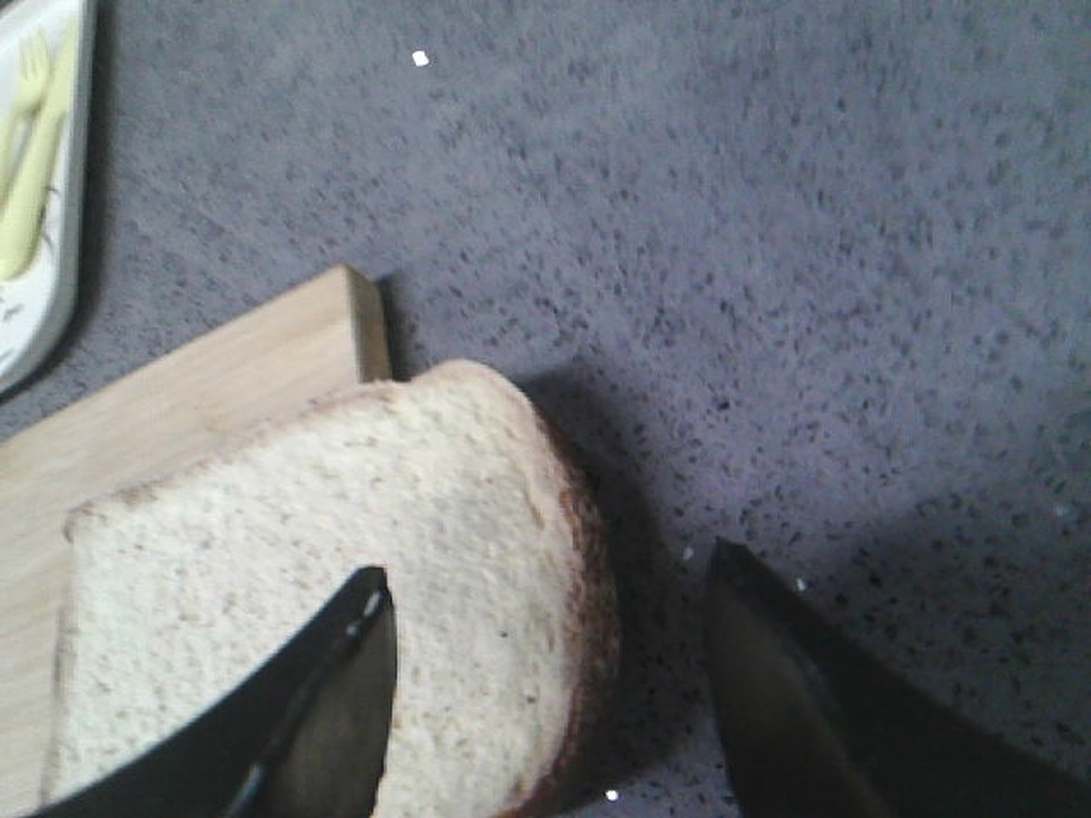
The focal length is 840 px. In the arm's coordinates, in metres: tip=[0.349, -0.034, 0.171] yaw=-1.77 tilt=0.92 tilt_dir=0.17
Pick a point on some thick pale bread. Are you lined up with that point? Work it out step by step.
Thick pale bread: at (433, 478)
Where the gripper would land if lowered vertically: (708, 685)
Error right in the picture ≈ -0.046 m
Error up in the picture ≈ 0.042 m
Picture right, in the arm's axes = (cos(yaw), sin(yaw)) = (cos(-1.77), sin(-1.77)) = (-0.198, -0.980)
Picture up, in the arm's axes = (-sin(yaw), cos(yaw)) = (0.980, -0.198)
Move = error right · picture right + error up · picture up = -0.046 · (-0.198, -0.980) + 0.042 · (0.980, -0.198) = (0.050, 0.037) m
Target = tip + move = (0.349, -0.034) + (0.050, 0.037) = (0.399, 0.003) m
Distance to move = √(0.050² + 0.037²) = 0.062 m
Lined up (within 0.02 m)? 0.062 ≥ 0.02, so no
